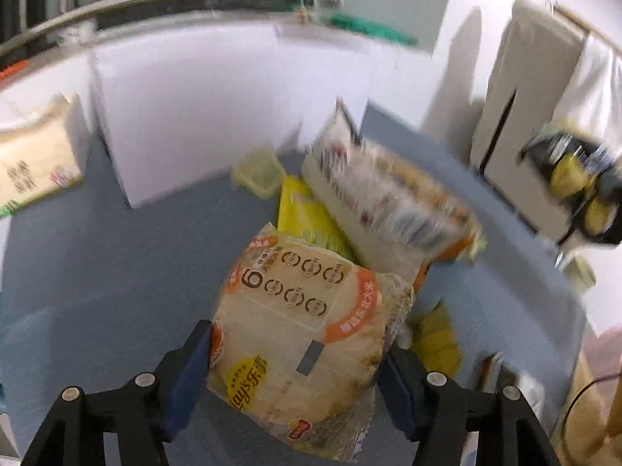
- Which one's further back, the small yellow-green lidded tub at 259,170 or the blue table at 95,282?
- The small yellow-green lidded tub.
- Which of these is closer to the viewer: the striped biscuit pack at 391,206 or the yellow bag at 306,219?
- The striped biscuit pack.
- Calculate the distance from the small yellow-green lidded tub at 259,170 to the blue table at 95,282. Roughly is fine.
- 16 cm.
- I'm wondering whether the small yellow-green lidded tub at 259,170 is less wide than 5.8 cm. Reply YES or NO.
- YES.
